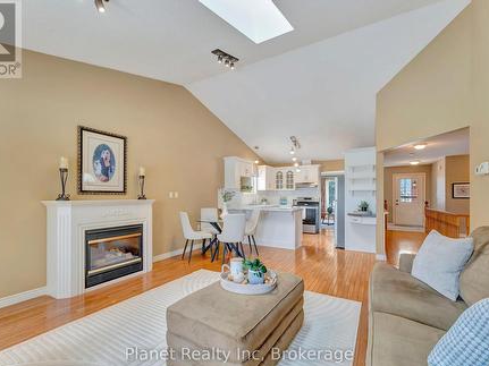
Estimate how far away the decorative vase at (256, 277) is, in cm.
189.5
